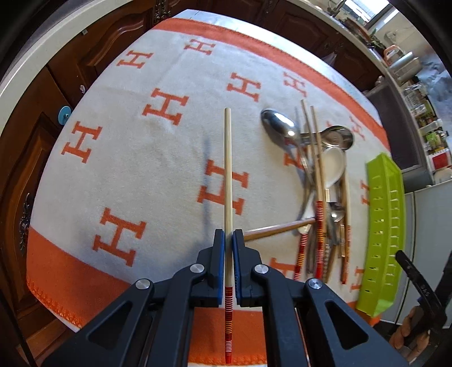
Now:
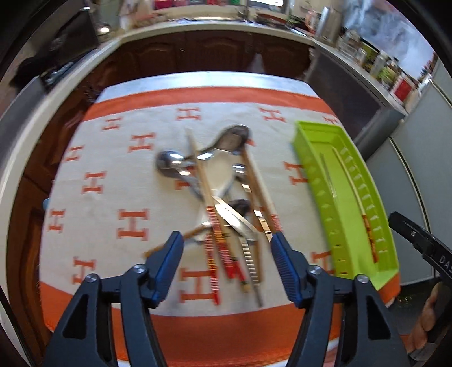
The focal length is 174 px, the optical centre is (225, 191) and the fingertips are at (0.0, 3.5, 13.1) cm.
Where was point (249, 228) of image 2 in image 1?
[335, 233]
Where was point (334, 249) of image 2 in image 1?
[367, 269]
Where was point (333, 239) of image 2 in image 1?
[371, 261]
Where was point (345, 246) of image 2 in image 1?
[382, 271]
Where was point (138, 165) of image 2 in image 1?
[239, 111]
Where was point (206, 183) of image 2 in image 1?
[321, 175]
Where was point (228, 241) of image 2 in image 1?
[323, 241]
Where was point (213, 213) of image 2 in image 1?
[322, 210]
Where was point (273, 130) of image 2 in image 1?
[356, 143]
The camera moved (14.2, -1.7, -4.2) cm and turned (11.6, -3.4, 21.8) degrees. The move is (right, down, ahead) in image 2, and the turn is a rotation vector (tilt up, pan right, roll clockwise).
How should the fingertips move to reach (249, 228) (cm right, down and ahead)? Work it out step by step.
Match in image 1: (335, 233)
Lens distortion: too large to triangulate
Depth by eye: about 21.4 cm
Right of the camera = (x - centre x) * depth / focal length = (249 - 225) * 21.4 / 174 = 3.0 cm
Down from the camera = (y - centre y) * depth / focal length = (228 - 191) * 21.4 / 174 = 4.6 cm
From the fingertips = (right, down, depth) - fingertips = (3.0, 4.6, 21.4) - (0.0, 3.5, 13.1) = (3.0, 1.1, 8.3) cm
Between the fingers? no
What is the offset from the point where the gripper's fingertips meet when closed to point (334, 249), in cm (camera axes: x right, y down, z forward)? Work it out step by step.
Match in image 1: (367, 269)
Lens distortion: too large to triangulate
Depth by eye: about 20.3 cm
Right of the camera: about 15.5 cm
Down from the camera: about 8.2 cm
From the fingertips = (right, down, depth) - fingertips = (15.5, 8.2, 20.3) - (0.0, 3.5, 13.1) = (15.5, 4.7, 7.2) cm
Between the fingers? no
